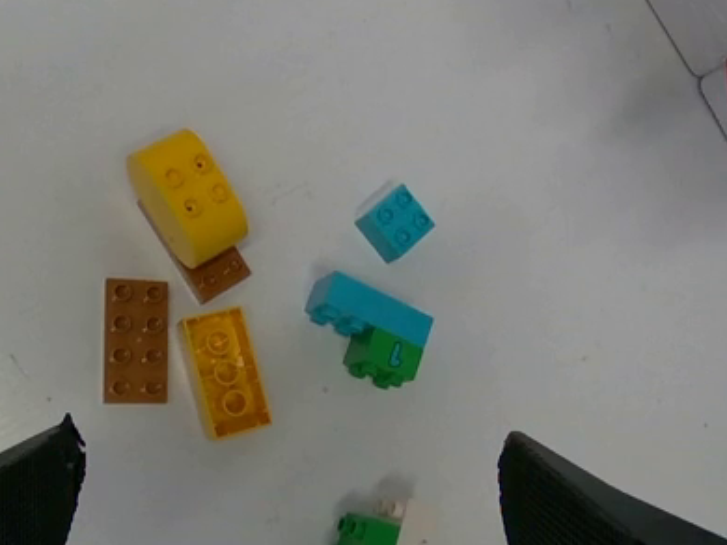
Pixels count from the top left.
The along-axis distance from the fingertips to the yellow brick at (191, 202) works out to one hundred ninety-four millimetres.
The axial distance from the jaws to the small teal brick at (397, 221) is two hundred forty-five millimetres.
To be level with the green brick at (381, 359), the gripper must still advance one hundred sixty-seven millimetres.
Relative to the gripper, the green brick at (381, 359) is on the right.
